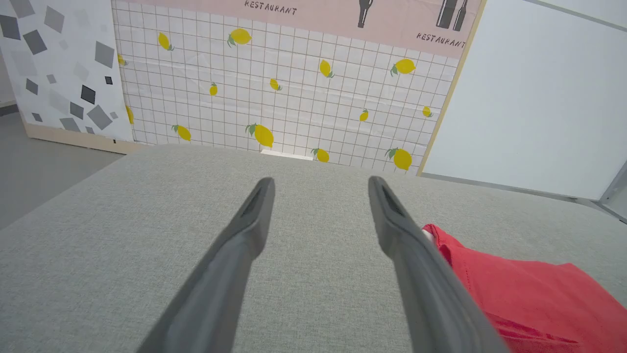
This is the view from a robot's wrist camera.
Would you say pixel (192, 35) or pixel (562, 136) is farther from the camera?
pixel (562, 136)

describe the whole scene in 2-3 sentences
Two gripper fingers reach in from the bottom over a mostly empty grey surface, with a crumpled red cloth to the right. Behind it is a white grid-patterned panel with yellow lemons and a pink strip on top with bottle drawings and the word RESTAURANT. A plain white panel stands to the right, and one with grey squares is on the left.

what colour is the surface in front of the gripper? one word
Grey

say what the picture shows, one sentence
A two-fingered gripper is over a grey textured surface with a piece of red fabric at the lower right and a lemon-patterned panel behind.

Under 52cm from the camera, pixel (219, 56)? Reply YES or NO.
NO

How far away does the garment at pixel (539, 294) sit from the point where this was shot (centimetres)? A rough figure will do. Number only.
22

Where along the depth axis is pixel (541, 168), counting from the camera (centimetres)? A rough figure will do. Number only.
120

